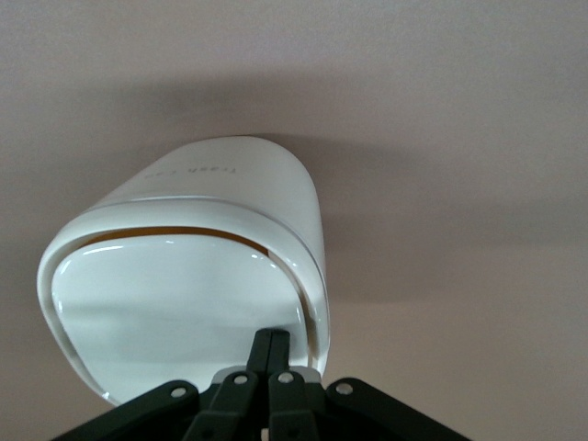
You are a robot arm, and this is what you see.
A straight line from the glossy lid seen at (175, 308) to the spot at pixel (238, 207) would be 0.051 metres long.
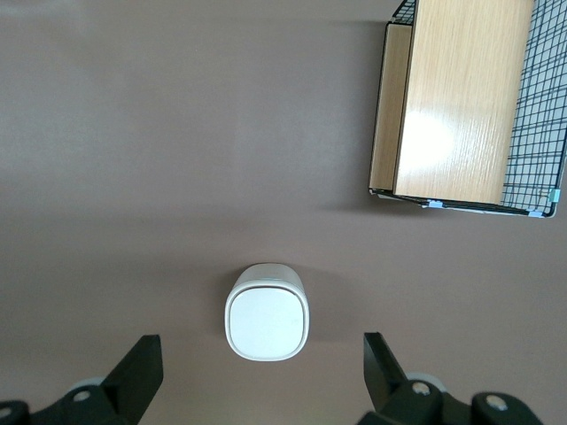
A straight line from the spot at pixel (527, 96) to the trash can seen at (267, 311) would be 0.488 metres long.
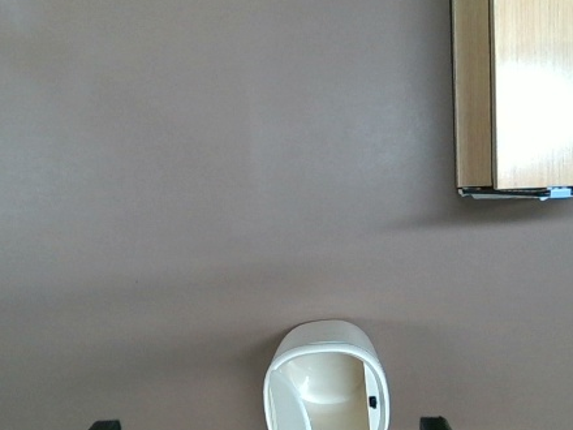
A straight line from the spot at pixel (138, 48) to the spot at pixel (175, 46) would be 0.047 metres long.
